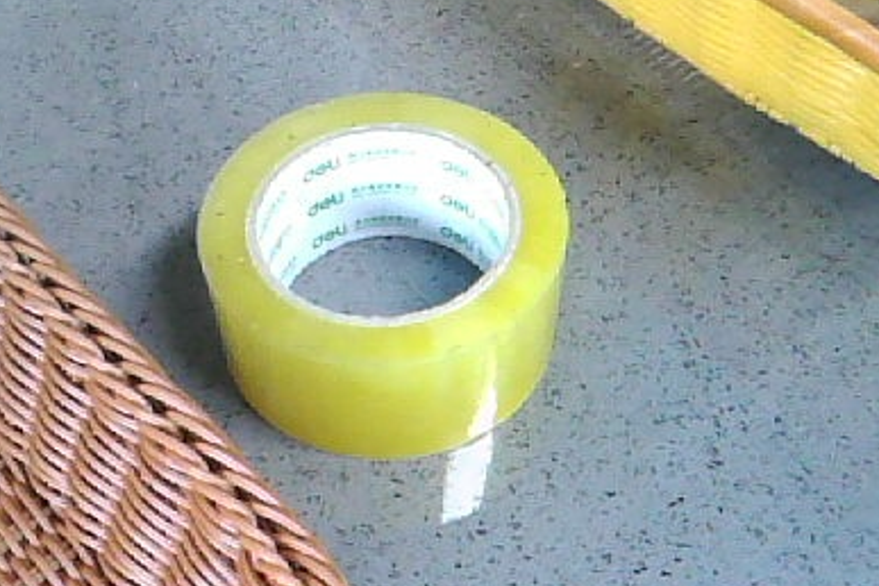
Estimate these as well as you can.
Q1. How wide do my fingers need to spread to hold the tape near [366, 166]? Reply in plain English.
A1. The width of the tape near [366, 166] is 0.106 m.

